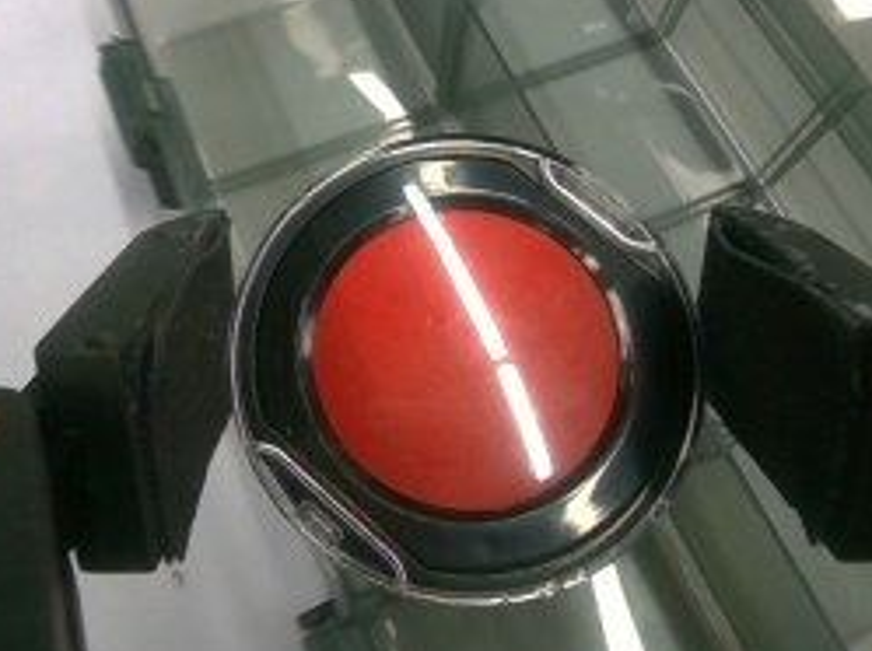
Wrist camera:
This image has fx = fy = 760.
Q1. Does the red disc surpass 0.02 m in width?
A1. yes

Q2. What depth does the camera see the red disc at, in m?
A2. 0.091 m

